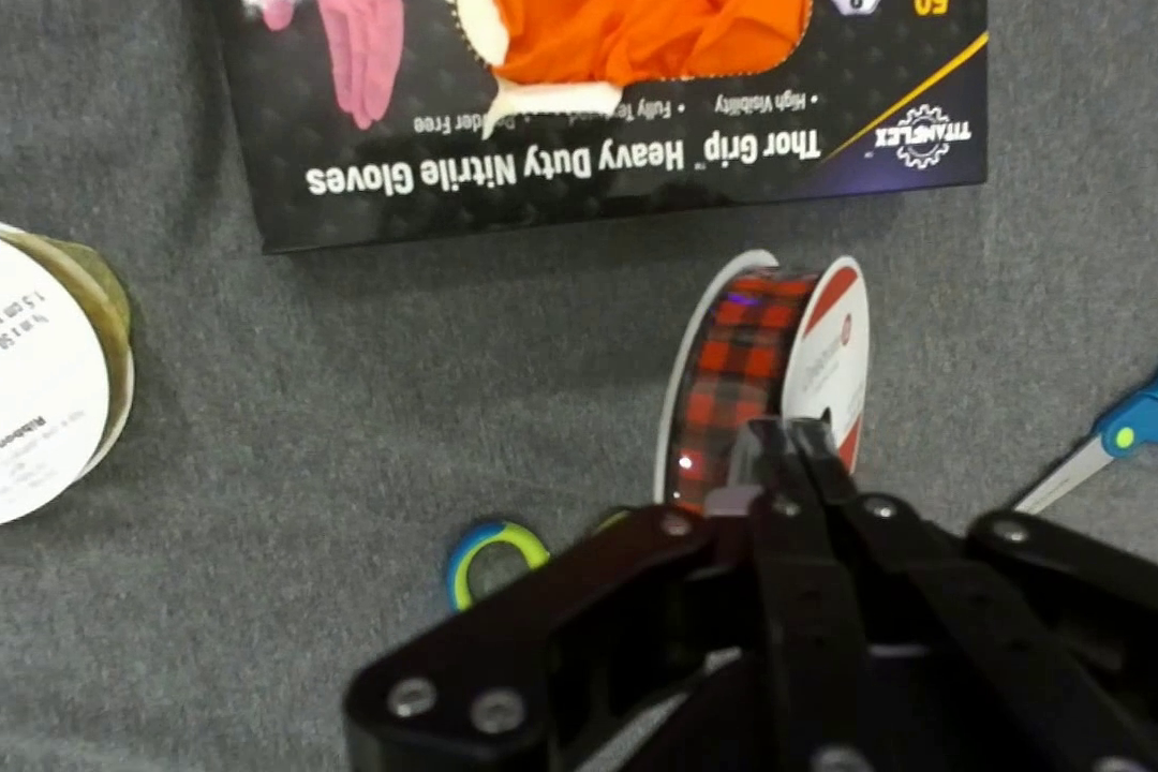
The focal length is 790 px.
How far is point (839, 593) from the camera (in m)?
0.097
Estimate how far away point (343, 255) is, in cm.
28.6
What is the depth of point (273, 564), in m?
0.303
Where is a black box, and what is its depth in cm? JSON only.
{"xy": [852, 121], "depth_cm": 25.8}
